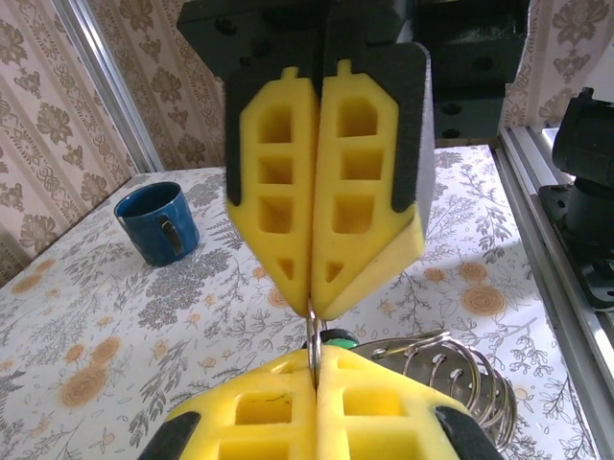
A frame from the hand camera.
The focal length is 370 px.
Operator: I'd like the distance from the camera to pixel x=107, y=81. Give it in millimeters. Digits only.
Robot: 730
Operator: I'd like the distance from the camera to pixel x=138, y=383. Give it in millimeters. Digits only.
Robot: 357
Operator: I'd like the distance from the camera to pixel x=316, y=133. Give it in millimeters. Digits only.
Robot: 99
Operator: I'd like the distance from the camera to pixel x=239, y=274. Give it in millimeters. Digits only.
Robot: 462
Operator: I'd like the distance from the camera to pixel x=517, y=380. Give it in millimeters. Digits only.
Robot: 288
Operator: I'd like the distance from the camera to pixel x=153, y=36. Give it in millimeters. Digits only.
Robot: 686
